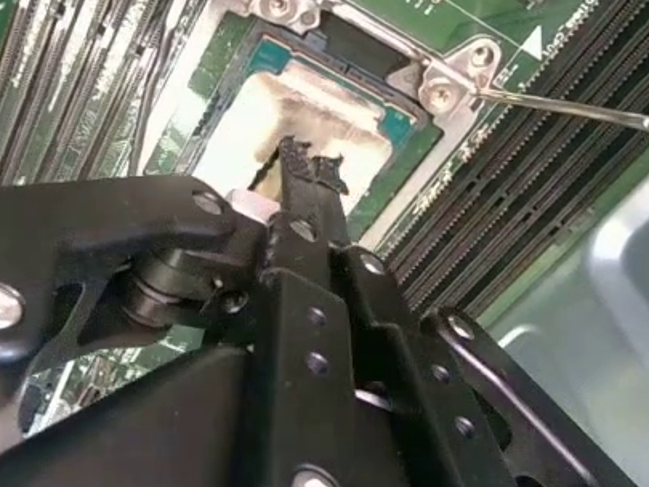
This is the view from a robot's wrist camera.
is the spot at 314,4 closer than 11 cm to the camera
no
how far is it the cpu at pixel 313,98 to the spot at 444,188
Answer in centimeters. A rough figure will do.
5 cm
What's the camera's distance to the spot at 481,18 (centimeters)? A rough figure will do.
16 cm
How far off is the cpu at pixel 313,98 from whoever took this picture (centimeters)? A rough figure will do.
16 cm
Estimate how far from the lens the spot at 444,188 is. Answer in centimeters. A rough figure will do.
18 cm
